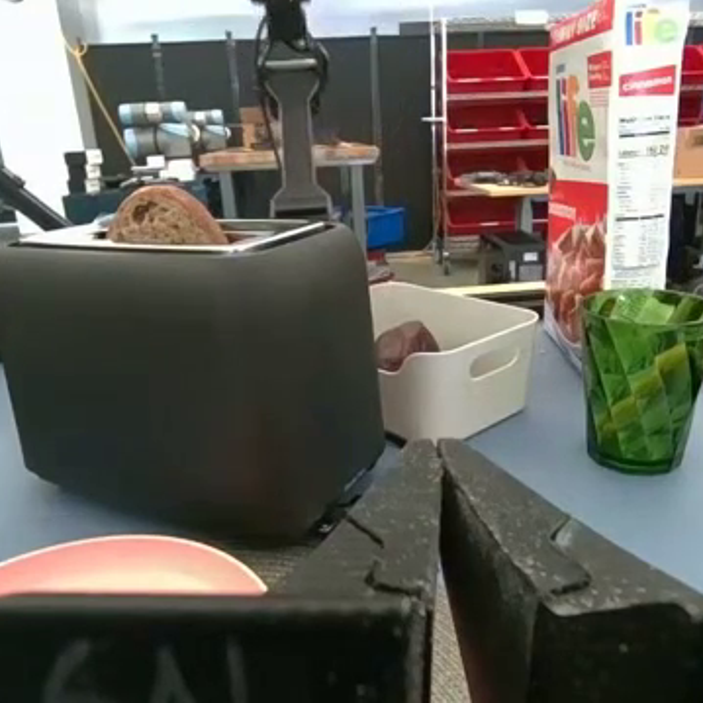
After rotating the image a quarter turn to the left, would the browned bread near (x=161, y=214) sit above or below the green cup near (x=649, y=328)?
below
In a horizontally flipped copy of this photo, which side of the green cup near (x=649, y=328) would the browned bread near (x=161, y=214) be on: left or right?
right
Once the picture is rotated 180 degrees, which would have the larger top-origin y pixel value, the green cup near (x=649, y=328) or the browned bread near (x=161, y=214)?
the browned bread
